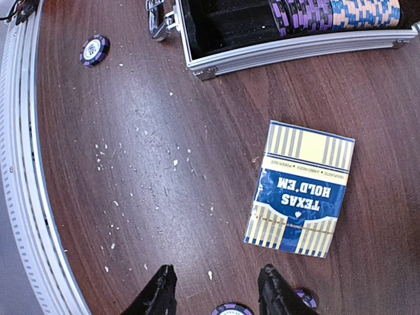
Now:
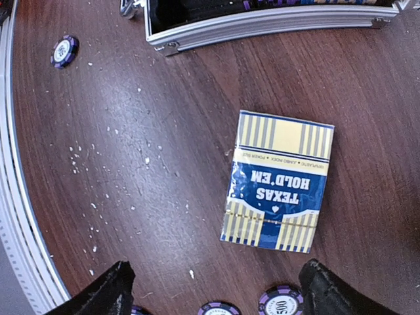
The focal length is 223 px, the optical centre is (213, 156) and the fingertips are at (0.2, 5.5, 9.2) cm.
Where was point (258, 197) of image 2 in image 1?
[283, 203]
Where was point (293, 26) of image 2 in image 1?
[323, 51]
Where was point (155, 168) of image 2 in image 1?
[182, 171]
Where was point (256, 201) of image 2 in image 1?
[281, 206]
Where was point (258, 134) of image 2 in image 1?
[287, 143]
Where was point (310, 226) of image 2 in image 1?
[328, 232]
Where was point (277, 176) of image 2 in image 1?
[301, 183]
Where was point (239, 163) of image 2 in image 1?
[267, 169]
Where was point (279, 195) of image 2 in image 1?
[302, 201]
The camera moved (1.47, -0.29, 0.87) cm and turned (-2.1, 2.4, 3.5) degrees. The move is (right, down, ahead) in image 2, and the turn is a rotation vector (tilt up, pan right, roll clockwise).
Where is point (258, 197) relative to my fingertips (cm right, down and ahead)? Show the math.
Same point in image 1: (283, 203)
Lens distortion: too large to triangulate
Depth by eye ≈ 14.2 cm
Right of the camera ≈ 3.0 cm
Down from the camera ≈ 2.7 cm
Offset = (right, down, depth) − fingertips = (3.0, 2.7, 14.2) − (0.2, 5.5, 9.2) = (2.8, -2.8, 5.0) cm
Between the fingers? no
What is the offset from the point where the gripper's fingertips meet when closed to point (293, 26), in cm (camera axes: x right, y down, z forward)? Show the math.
Same point in image 1: (323, 51)
Lens distortion: too large to triangulate
Depth by eye ≈ 14.5 cm
Right of the camera ≈ 6.2 cm
Down from the camera ≈ -10.0 cm
Offset = (right, down, depth) − fingertips = (6.2, -10.0, 14.5) − (0.2, 5.5, 9.2) = (6.0, -15.5, 5.3) cm
Between the fingers? no
